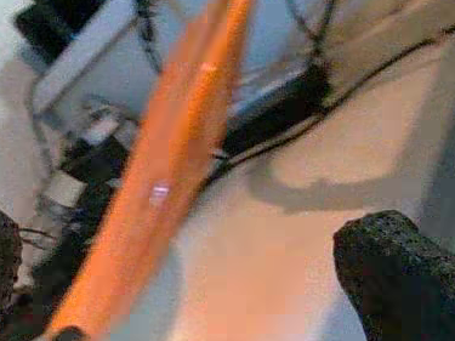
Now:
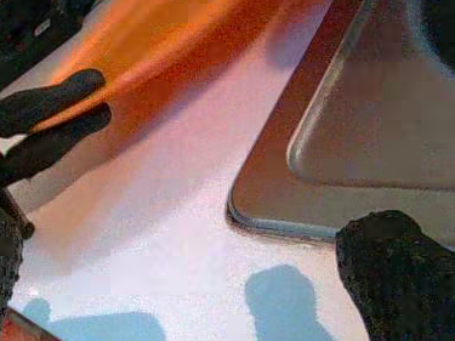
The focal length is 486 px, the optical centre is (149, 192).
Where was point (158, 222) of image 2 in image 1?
out of view
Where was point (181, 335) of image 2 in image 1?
out of view
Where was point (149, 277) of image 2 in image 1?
out of view
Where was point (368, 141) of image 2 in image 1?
out of view
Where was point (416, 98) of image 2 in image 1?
out of view
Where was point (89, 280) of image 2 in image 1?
out of view
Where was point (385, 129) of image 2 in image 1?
out of view
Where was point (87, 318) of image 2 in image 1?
out of view
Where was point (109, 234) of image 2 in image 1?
out of view
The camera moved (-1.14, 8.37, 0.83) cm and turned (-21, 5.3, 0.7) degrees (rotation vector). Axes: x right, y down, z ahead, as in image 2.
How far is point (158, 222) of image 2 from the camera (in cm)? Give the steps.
Match in image 1: out of view, so can't triangulate
Depth ≈ 22.2 cm
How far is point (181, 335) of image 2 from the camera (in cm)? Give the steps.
Match in image 1: out of view, so can't triangulate
Depth ≈ 17.6 cm
